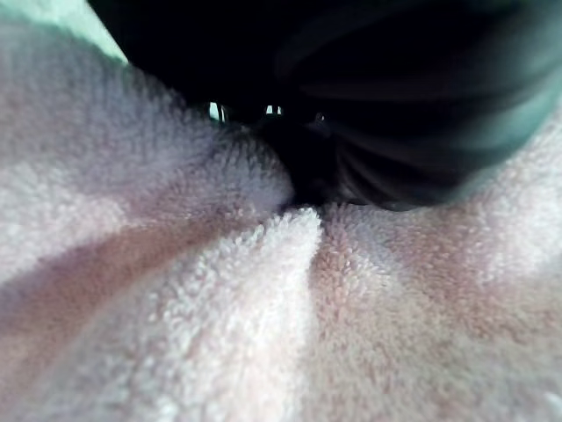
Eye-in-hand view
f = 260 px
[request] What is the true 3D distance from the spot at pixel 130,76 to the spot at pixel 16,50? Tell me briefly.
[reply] Around 24 millimeters.
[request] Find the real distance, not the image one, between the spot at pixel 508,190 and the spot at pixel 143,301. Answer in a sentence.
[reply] That's roughly 100 millimeters.
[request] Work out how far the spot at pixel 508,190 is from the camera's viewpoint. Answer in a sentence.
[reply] That's 72 millimeters.
